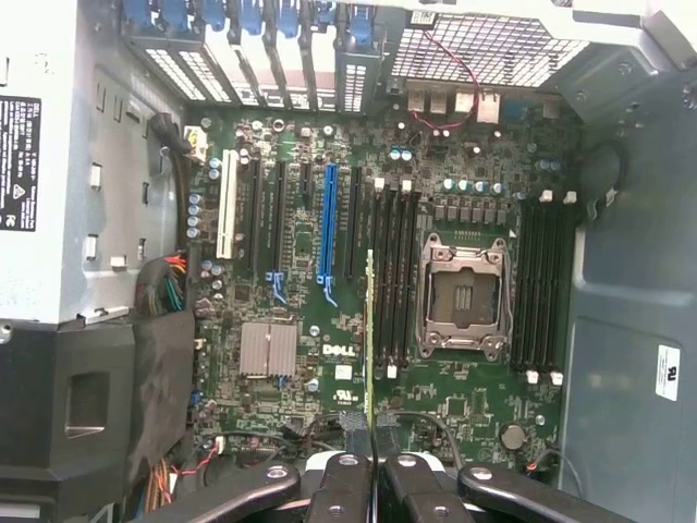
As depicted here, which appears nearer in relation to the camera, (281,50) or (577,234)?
(281,50)

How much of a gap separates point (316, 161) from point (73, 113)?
0.182 m

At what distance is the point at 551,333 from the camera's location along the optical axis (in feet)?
1.177

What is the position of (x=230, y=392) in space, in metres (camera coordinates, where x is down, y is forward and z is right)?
(0.105, 0.355, -0.097)

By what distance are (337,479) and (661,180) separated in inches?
11.47

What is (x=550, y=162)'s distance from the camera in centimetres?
35.7

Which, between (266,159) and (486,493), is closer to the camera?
(486,493)

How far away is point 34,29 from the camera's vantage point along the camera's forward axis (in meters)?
0.204

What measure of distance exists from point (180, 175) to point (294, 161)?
0.301 ft

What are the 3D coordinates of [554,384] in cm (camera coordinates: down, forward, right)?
(9.5, 34.5, 16.8)

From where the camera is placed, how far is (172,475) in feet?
0.999

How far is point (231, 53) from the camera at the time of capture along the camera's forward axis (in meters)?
0.260

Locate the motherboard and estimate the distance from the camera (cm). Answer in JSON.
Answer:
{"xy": [326, 361], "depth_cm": 35.7}

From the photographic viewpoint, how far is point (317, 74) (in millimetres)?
282

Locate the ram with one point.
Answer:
[371, 327]

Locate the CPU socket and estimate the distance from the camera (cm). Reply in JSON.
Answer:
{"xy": [465, 295], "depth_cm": 35.7}

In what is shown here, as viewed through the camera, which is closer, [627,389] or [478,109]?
[627,389]

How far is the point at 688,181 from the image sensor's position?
250 millimetres

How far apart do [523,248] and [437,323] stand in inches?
3.77

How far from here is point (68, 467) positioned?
21.4 cm
